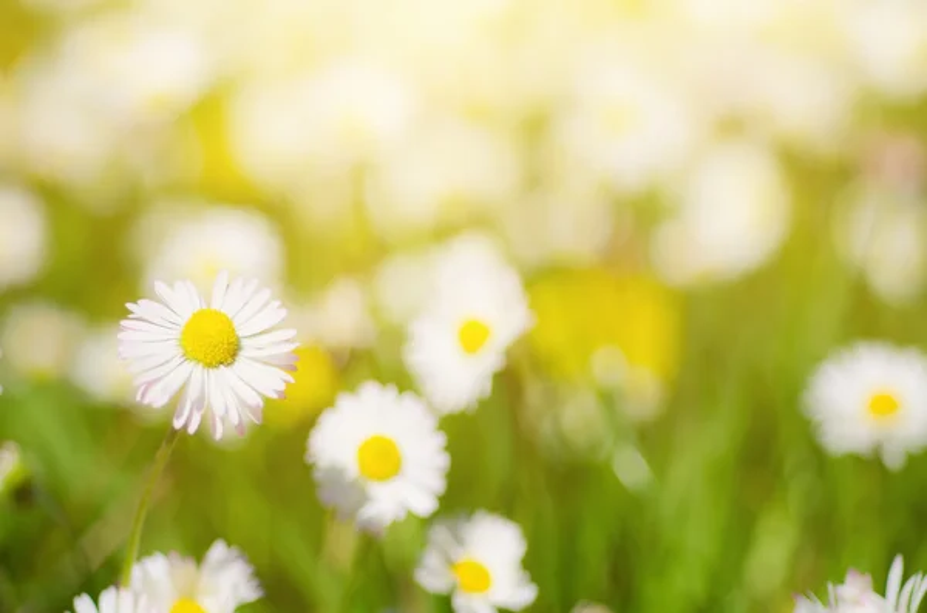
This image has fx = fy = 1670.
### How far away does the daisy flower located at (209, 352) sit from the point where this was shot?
21.5 cm

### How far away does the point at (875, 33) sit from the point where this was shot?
47.1 cm

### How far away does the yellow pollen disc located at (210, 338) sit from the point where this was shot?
21.5 cm

